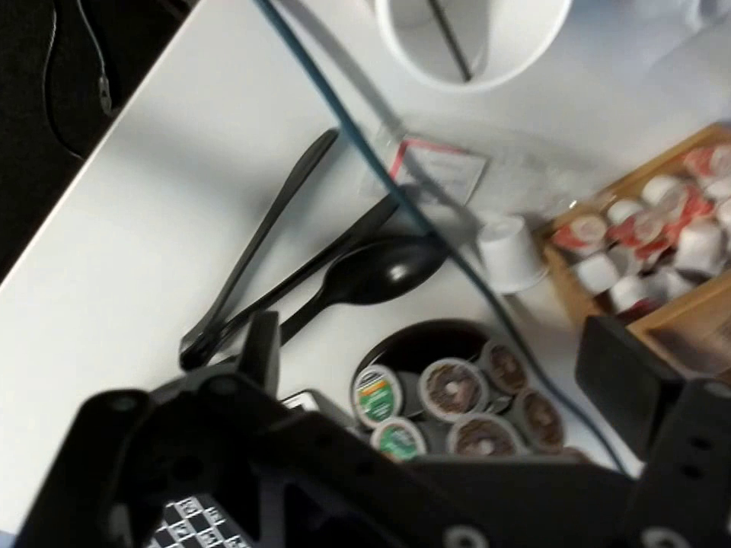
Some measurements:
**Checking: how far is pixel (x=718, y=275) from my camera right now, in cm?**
43.9 cm

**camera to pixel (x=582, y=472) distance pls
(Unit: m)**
0.098 m

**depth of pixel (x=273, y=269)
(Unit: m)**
0.438 m

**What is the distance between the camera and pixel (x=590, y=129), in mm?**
429 mm

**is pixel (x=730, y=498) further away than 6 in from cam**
No

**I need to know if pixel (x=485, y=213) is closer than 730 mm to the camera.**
Yes

